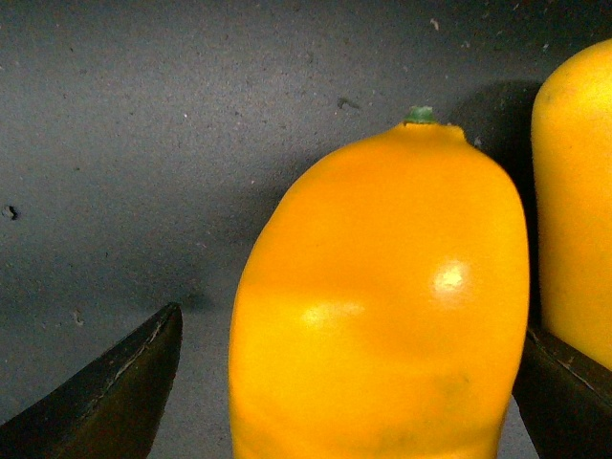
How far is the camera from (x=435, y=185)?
0.216 feet

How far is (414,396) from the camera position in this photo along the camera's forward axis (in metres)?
0.064

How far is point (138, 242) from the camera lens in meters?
0.102

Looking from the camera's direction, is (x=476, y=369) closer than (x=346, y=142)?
Yes

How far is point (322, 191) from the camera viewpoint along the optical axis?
71mm

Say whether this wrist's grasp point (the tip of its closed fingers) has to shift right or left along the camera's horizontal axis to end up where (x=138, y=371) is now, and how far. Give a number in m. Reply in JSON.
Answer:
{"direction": "left", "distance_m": 0.042}

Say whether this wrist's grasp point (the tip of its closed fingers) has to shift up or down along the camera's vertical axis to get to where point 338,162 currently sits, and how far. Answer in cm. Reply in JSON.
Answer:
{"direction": "up", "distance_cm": 3.7}

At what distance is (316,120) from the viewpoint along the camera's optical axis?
3.79 inches

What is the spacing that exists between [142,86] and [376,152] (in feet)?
0.201

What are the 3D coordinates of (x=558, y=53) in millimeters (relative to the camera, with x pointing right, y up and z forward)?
(63, 45, 94)

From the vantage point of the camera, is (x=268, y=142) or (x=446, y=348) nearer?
(x=446, y=348)

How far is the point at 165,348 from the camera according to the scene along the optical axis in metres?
0.089

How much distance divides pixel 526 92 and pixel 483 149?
1.7cm

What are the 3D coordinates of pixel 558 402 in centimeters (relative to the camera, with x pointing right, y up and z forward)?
(5.2, -3.5, 7.8)

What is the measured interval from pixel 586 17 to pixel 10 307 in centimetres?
17.0

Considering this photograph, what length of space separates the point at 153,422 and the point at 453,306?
0.230ft

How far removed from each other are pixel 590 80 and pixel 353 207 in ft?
0.176

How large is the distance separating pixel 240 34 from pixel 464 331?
0.269ft

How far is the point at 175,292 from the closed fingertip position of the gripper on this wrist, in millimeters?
45

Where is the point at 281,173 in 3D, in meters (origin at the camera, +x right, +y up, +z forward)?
(-0.006, 0.016, 0.099)

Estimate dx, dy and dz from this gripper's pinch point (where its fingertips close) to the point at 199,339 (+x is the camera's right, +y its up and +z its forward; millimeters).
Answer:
(-38, -8, 8)

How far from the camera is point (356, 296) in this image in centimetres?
6.3

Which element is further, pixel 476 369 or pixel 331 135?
pixel 331 135

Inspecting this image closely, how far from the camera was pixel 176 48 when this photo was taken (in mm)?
92

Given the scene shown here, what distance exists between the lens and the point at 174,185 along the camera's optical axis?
0.099 m
